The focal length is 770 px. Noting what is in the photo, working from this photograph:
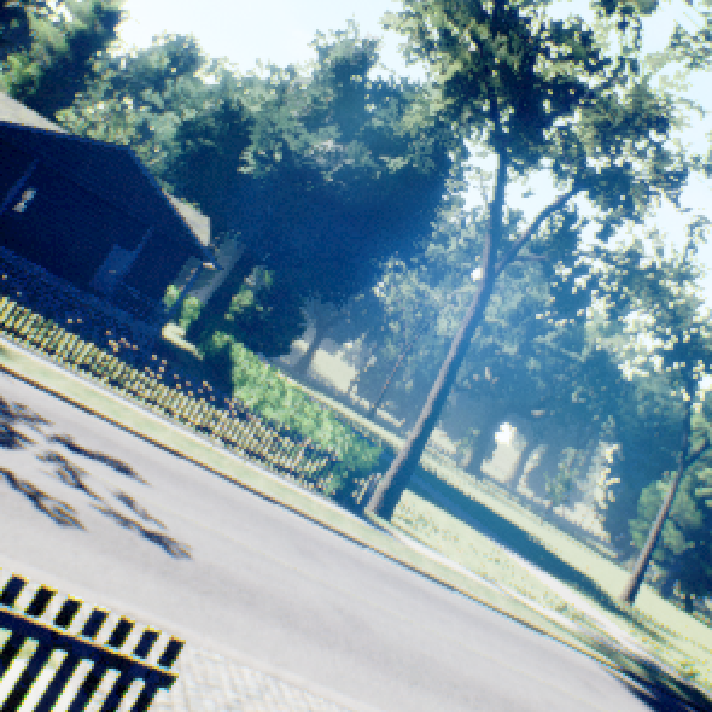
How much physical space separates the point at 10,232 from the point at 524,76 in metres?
21.8

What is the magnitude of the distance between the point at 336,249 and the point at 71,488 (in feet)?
117

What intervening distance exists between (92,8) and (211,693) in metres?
71.1

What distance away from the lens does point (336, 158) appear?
44.6 m

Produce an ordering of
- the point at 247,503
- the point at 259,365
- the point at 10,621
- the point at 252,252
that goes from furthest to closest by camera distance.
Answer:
1. the point at 252,252
2. the point at 259,365
3. the point at 247,503
4. the point at 10,621

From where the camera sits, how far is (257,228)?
49458 millimetres

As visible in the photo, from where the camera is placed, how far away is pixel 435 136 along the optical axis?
45610 millimetres

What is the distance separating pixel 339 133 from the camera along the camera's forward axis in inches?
1788

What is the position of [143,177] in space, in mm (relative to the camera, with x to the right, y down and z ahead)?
(-8514, -7367, 30919)

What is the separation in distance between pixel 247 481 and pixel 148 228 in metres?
18.8

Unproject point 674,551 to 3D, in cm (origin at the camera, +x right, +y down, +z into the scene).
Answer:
(2807, 1632, 7080)

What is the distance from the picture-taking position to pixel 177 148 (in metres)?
49.8

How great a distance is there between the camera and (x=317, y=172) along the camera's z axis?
43954 millimetres

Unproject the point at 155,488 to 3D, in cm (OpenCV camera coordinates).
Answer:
(-351, 217, 1484)

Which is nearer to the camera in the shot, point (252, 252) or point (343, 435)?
point (343, 435)

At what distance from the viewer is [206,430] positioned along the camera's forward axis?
72.9 ft

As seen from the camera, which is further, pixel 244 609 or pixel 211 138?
pixel 211 138

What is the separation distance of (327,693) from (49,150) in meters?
25.4

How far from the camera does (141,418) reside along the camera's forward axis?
19.4 metres

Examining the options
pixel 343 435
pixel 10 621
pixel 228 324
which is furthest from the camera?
pixel 228 324

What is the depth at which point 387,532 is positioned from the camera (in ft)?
77.4

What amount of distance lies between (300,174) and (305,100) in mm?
8952

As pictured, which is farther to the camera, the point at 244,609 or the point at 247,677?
the point at 244,609
